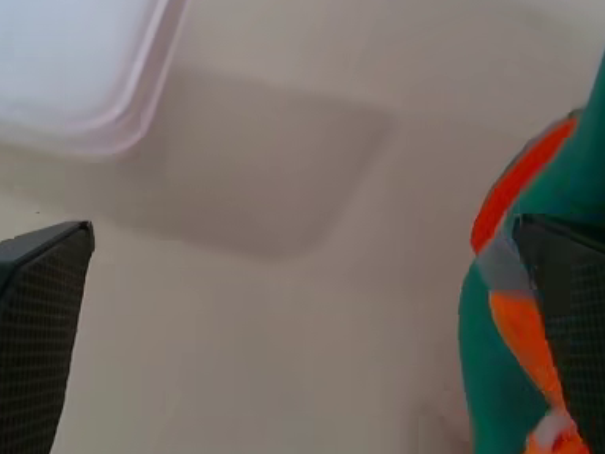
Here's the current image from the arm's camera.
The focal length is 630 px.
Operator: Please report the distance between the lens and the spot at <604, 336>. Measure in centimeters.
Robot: About 8.3 cm
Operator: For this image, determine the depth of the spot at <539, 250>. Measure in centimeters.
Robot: About 9.9 cm
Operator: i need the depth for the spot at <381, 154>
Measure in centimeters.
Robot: About 22.9 cm
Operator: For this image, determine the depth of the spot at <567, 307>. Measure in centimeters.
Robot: About 9.1 cm
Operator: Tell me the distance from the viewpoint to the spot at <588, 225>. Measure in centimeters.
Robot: About 9.4 cm
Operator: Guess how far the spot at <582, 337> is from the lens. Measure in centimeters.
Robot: About 8.8 cm
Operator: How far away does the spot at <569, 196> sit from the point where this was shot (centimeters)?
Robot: About 10.2 cm
